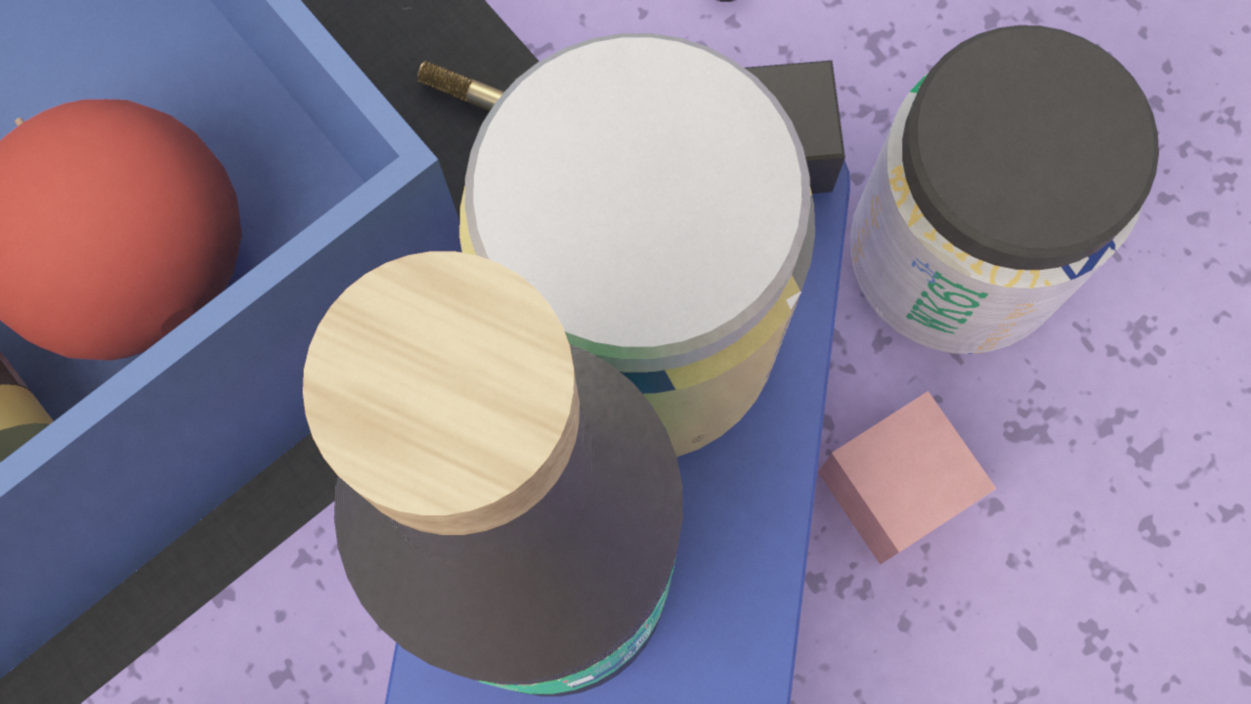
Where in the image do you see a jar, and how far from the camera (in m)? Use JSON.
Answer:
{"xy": [1002, 188], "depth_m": 0.391}

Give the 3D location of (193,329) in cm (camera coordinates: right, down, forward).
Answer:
(-10.6, -0.6, 36.2)

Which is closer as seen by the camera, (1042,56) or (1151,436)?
(1042,56)

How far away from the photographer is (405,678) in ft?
1.252

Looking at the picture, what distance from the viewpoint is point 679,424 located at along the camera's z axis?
0.347m

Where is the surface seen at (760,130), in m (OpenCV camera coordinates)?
(0.028, -0.045, 0.302)

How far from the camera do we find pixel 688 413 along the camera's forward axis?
33.7 centimetres

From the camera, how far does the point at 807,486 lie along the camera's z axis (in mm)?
393

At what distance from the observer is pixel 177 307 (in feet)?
1.432

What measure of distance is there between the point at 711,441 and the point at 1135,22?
235mm

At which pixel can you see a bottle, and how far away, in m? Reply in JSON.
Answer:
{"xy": [491, 477], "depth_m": 0.161}

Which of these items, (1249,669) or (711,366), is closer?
(711,366)

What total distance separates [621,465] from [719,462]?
0.171 meters

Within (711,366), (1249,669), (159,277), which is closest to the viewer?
(711,366)

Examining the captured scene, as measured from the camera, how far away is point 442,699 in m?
0.380

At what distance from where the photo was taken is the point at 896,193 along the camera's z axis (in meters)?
0.411

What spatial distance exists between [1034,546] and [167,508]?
26.7 cm

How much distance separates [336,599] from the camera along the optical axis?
465mm

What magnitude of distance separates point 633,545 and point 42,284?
9.82 inches
